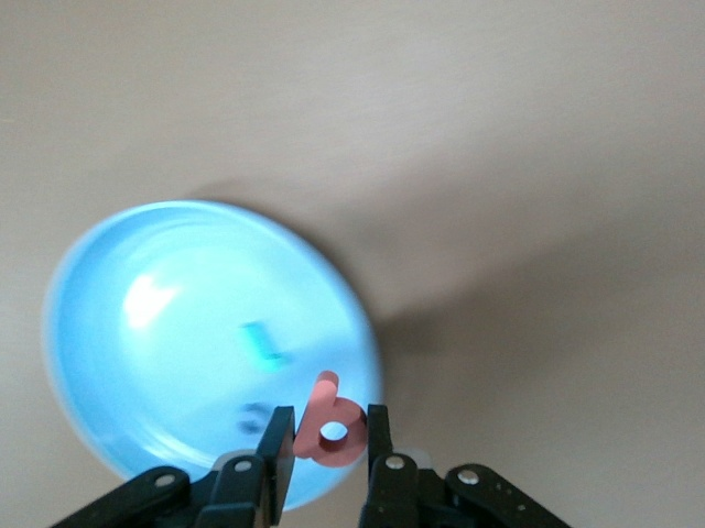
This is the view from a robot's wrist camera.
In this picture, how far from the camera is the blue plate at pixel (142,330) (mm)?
Approximately 262 millimetres

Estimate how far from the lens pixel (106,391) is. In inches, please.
Approximately 10.5 inches

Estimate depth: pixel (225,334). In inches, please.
Approximately 10.0 inches

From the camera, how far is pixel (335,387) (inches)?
Approximately 5.9 inches

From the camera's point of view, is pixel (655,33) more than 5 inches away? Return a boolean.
True

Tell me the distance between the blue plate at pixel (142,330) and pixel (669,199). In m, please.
Approximately 0.299 metres

